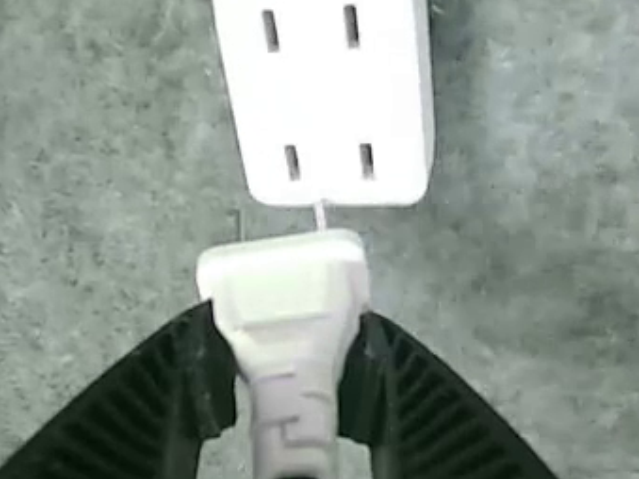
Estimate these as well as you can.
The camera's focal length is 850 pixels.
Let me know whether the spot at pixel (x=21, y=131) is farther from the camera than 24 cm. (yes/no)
No.
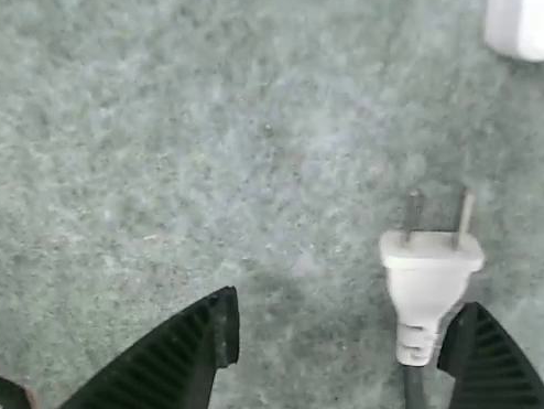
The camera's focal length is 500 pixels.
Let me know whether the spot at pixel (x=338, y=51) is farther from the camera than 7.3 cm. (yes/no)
Yes.
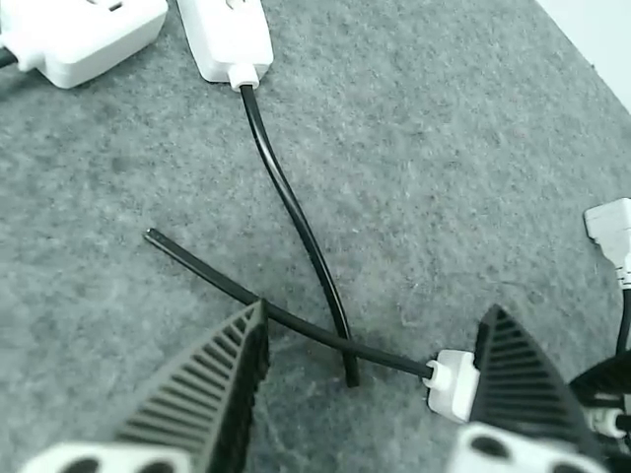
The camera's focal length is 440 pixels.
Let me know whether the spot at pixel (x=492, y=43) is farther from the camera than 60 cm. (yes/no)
No.
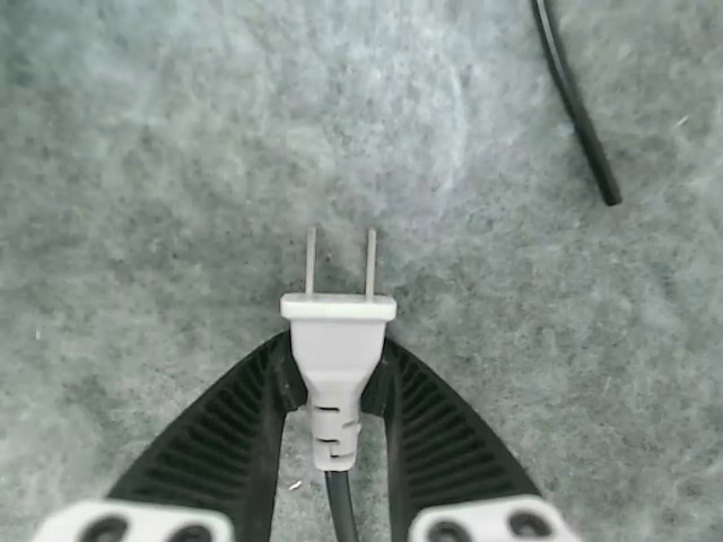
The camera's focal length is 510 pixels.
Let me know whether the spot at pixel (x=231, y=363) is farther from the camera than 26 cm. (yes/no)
No.
